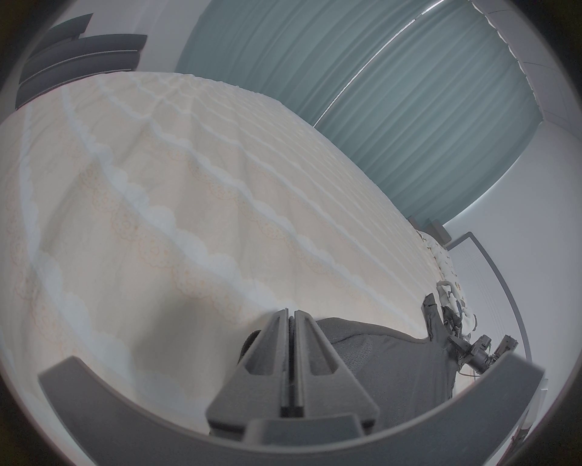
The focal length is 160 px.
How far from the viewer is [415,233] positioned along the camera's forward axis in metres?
0.99

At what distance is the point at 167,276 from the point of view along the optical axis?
0.07 metres

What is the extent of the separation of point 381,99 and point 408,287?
1386 mm

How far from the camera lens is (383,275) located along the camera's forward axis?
240 millimetres

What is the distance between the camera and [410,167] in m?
1.14

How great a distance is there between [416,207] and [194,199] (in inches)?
74.97

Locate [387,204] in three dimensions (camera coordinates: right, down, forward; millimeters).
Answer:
(548, -157, 796)

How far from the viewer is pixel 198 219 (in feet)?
0.35

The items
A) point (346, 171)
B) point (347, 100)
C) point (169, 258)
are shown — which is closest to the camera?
point (169, 258)

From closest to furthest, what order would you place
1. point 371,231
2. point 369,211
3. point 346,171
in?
point 371,231 → point 369,211 → point 346,171

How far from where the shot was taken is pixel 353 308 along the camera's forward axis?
0.15m

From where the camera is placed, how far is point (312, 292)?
13.3 centimetres

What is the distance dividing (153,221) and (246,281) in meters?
0.08

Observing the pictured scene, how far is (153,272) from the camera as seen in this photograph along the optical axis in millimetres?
71

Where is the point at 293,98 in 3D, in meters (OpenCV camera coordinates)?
(0.031, -1.106, 1.050)

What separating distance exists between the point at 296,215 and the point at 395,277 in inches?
9.55

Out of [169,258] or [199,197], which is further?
[199,197]

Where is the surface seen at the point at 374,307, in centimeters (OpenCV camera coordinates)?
(10.6, 9.4, 17.4)

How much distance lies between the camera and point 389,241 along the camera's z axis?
0.38m

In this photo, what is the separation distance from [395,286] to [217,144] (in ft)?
1.20

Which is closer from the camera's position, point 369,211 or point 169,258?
point 169,258

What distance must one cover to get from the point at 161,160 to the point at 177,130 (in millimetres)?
72

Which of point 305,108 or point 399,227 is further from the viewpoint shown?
point 305,108
